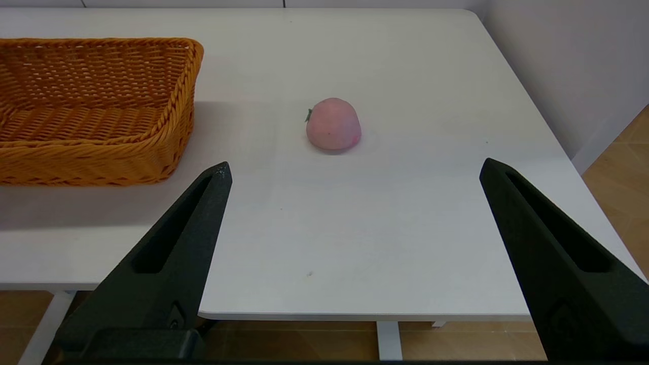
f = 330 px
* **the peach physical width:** 6.8 cm
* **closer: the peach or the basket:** The basket
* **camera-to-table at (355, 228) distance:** 34.1 cm
